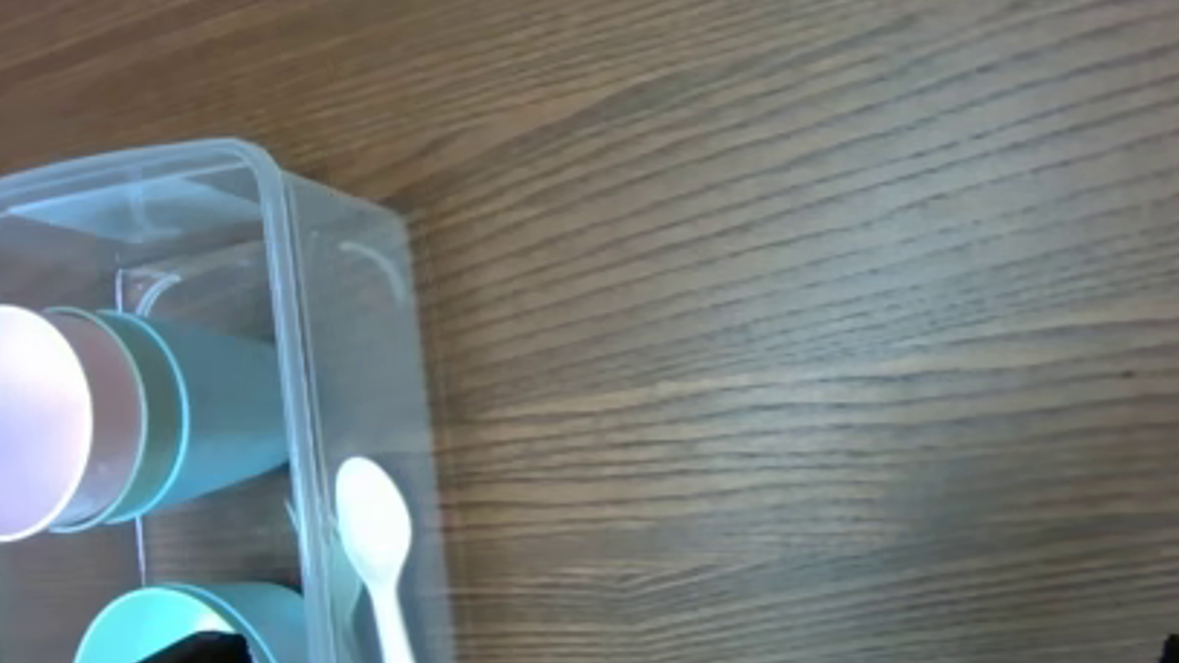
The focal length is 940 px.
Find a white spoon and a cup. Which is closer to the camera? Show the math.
White spoon: at (372, 508), depth ~ 37.9 cm
Cup: at (24, 409), depth ~ 29.6 cm
Compare the depths: 29.6 < 37.9
Closer: cup
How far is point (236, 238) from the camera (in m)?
0.416
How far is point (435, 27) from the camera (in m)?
0.400
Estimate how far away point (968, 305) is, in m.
0.338
